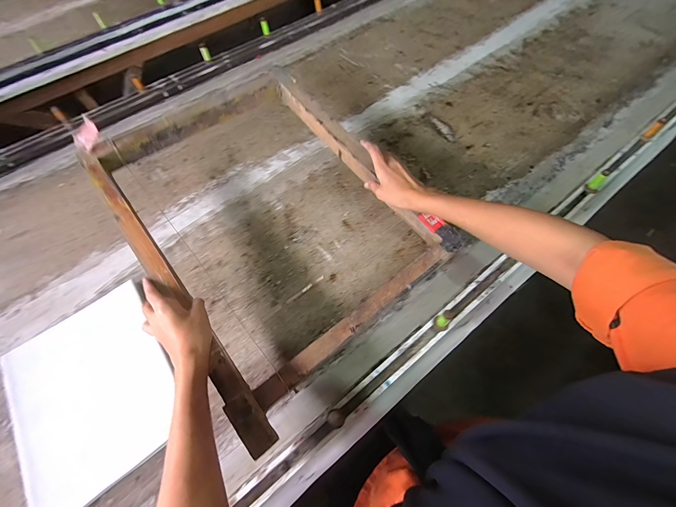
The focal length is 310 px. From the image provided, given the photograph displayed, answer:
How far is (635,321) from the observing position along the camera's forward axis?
0.789 feet

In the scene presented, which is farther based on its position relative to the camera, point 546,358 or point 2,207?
point 546,358

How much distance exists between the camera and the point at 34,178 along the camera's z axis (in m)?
0.691

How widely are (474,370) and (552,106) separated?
96.6 centimetres

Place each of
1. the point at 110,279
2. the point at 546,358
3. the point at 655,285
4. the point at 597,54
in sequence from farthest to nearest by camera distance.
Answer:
1. the point at 546,358
2. the point at 597,54
3. the point at 110,279
4. the point at 655,285

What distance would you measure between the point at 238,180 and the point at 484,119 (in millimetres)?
557

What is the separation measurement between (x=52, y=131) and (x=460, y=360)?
147.5 cm

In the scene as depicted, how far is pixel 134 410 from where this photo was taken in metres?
0.433

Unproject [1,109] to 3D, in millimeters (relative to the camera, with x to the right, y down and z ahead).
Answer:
(-954, -409, 873)

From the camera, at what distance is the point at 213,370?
1.217ft

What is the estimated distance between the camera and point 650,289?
238mm

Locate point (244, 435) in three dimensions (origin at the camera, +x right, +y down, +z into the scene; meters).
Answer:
(-0.102, 0.199, 0.336)

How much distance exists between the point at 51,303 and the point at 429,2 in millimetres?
1268

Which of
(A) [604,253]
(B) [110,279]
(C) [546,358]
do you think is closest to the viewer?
(A) [604,253]

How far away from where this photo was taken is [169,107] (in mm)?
810

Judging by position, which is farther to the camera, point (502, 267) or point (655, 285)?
point (502, 267)

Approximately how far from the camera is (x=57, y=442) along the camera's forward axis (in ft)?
1.314

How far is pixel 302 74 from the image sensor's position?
825 millimetres

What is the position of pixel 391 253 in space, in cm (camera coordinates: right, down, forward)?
(9.4, 0.0, 53.8)

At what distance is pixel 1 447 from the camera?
419mm

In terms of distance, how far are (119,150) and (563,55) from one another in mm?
1046

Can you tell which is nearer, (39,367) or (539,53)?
(39,367)

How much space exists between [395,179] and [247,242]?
0.945ft
